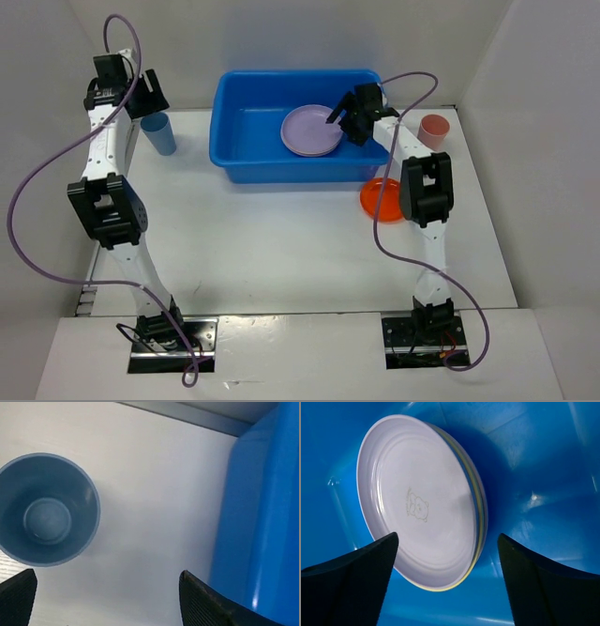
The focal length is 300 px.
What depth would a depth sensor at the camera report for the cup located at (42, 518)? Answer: Roughly 0.347 m
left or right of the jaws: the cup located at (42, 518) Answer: Left
